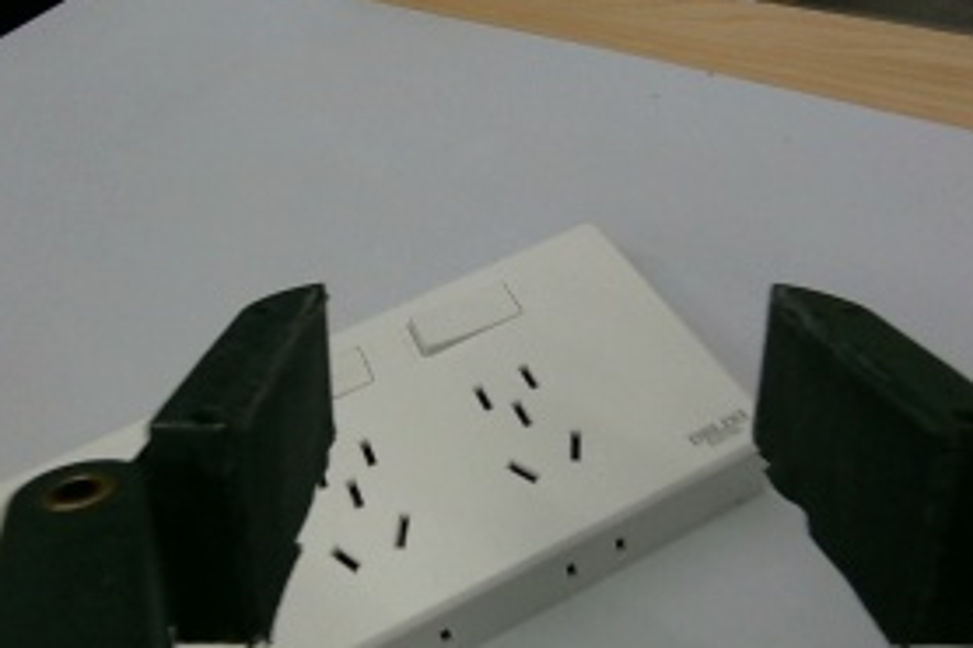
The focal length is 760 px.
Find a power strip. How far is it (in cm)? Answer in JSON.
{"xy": [544, 432], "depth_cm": 17.9}
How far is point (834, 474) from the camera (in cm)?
8.2
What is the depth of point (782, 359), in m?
0.093
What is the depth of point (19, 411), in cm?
24.6
